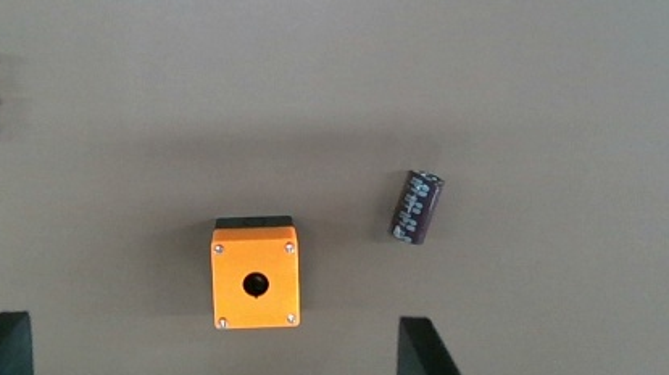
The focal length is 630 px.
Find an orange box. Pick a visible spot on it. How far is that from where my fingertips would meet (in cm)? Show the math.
Where the fingertips would meet: pixel (221, 332), depth ≈ 16.4 cm
Orange box: pixel (255, 251), depth ≈ 51.8 cm
Ahead = object depth - fingertip depth = 51.8 - 16.4 = 35.4 cm
Right of the fingertips ≈ 0.5 cm
Down from the fingertips ≈ 6.2 cm
Total distance = √(ahead² + right² + down²) = √(35.4² + 0.5² + 6.2²) = 35.9 cm
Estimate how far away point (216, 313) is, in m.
0.525
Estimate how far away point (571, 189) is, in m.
0.576
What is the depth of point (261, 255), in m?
0.518
